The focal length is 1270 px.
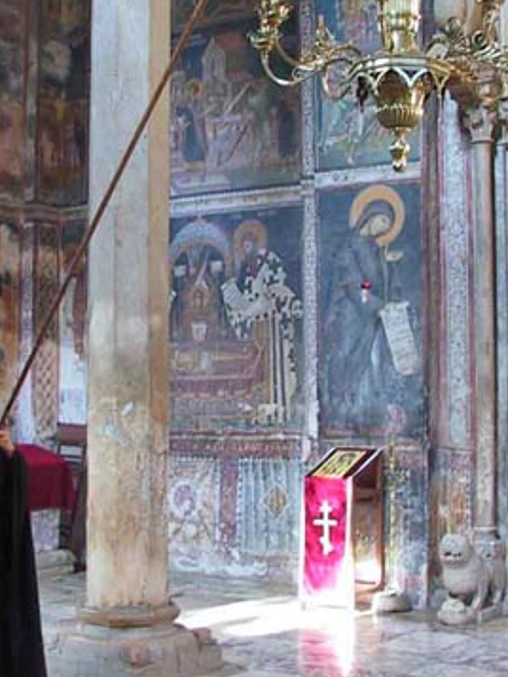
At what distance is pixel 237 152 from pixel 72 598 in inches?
158

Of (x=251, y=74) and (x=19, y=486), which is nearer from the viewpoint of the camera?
(x=19, y=486)

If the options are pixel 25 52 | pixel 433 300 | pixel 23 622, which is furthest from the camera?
pixel 25 52

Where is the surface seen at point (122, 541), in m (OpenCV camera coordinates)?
(-0.70, 1.08, 6.75)

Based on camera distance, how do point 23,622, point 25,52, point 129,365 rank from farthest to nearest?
1. point 25,52
2. point 129,365
3. point 23,622

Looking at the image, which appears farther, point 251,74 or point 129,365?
point 251,74

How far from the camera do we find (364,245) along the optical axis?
9967mm

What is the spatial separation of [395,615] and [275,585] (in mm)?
1627

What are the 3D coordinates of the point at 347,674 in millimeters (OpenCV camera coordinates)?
(513, 1838, 7045)

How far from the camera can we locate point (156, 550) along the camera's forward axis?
22.4 feet

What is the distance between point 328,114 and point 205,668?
493 centimetres

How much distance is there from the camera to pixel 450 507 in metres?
9.58

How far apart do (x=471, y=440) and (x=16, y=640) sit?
5.01 metres

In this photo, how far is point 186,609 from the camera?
9.24 meters

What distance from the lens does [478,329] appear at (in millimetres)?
9498

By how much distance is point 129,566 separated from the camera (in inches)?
266

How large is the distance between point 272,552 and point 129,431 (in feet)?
13.3

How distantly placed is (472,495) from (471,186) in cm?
231

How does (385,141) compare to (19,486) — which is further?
(385,141)

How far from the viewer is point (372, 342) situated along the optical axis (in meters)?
9.88

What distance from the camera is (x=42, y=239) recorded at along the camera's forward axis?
11925 mm

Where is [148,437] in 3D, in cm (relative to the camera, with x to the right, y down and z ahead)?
(-56, 53, 680)

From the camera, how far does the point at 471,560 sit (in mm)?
8735
